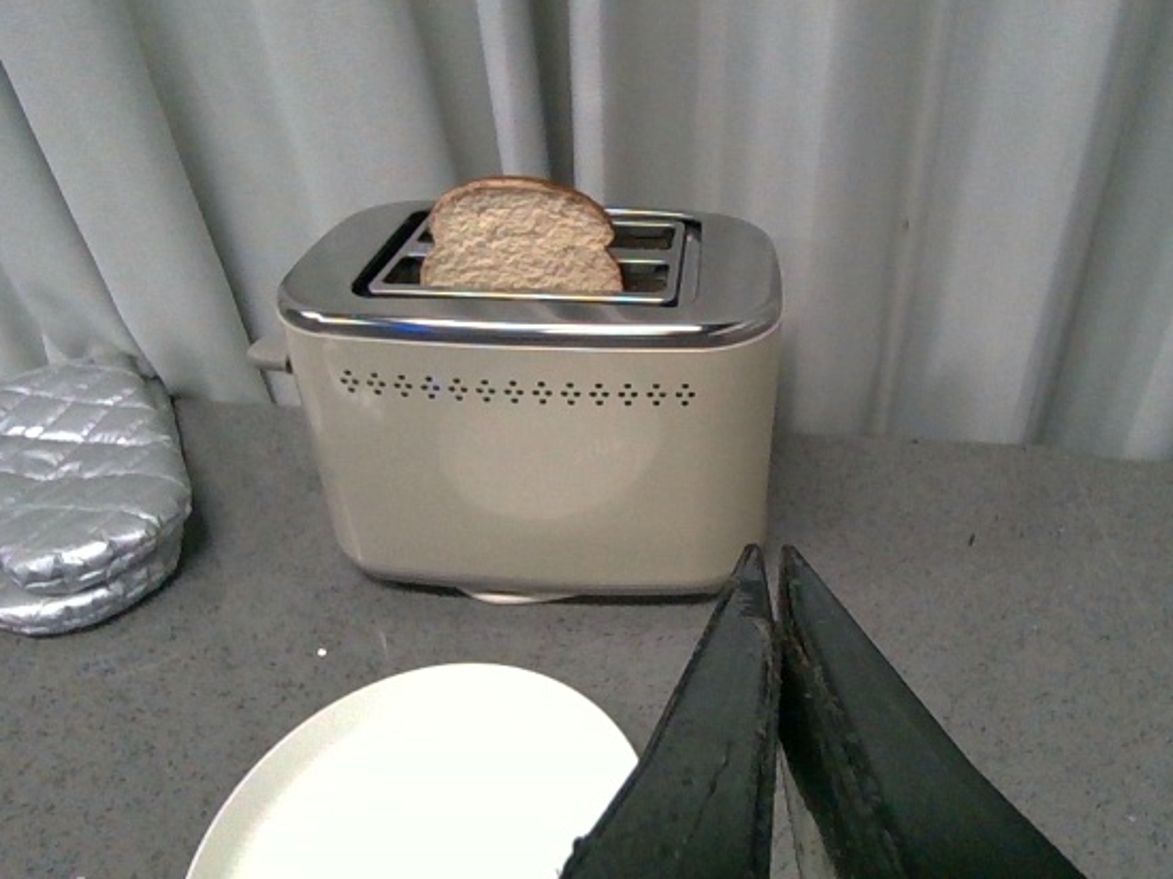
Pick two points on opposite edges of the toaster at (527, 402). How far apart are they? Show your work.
Actual size ≈ 23.3 cm
Edges: (301, 396), (772, 410)
Size in pixels = √((772 − 301)² + (410 − 396)²) = 471 px
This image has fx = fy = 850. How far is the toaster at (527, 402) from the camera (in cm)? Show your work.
Depth = focal length × actual size / size in pixels = 850 × 23.3 / 471 = 42.0 cm
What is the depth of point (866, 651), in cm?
8.0
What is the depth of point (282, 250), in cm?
61.7
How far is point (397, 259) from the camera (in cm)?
44.3
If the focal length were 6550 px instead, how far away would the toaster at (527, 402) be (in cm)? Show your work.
Depth = focal length × actual size / size in pixels = 6550 × 23.3 / 471 = 324.0 cm
